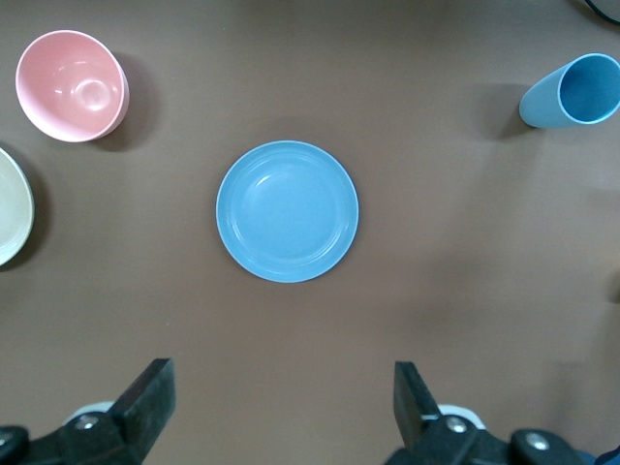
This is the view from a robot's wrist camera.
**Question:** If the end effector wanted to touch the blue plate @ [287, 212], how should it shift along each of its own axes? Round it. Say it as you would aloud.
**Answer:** left by two centimetres, up by five centimetres, forward by thirty-nine centimetres

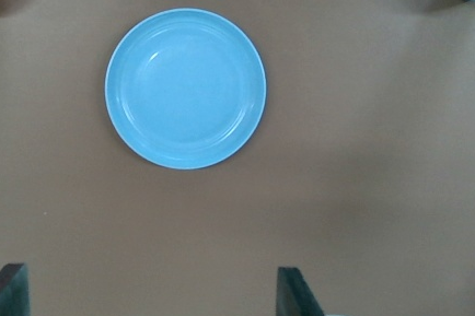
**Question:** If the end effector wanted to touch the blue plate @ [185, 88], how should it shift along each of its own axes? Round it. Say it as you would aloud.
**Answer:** right by two centimetres, up by six centimetres, forward by thirty-nine centimetres

